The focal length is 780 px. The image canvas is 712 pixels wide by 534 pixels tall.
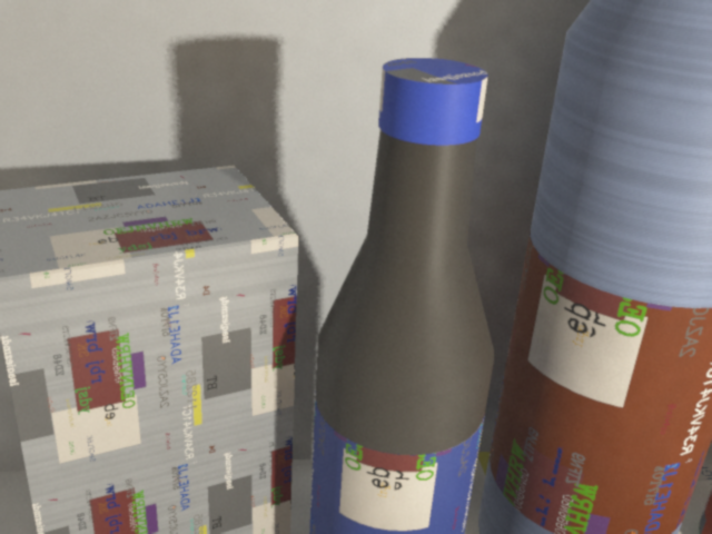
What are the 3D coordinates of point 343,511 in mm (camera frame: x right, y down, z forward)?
(-4, 85, 269)

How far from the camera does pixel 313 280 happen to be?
36.0cm

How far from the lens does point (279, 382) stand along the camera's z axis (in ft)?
0.913

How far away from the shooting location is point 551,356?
0.968 feet

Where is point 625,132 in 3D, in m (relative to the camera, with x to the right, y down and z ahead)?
(0.086, -0.043, 0.247)

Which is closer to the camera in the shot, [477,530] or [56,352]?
[56,352]

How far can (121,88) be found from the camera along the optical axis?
0.308 metres

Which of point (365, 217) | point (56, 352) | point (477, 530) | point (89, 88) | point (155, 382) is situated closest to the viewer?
point (56, 352)

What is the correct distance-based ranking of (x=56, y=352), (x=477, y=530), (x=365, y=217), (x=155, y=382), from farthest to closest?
(x=477, y=530)
(x=365, y=217)
(x=155, y=382)
(x=56, y=352)

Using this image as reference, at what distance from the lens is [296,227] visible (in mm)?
346

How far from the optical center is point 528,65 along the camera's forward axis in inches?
12.75

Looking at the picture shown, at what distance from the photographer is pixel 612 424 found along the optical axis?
28.9 centimetres

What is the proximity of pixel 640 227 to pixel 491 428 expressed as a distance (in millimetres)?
192

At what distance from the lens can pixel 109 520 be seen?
10.74 inches

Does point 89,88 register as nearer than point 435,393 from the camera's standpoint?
No

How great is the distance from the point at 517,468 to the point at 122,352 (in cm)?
17.4

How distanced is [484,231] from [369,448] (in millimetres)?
143

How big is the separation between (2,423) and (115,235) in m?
0.183

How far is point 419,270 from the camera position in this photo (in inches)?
9.15

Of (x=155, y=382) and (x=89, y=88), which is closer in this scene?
(x=155, y=382)

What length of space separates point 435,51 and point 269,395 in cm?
15.3

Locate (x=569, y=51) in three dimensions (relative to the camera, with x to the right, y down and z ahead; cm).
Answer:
(7.3, -7.3, 26.5)

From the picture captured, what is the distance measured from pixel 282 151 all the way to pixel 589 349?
0.148m
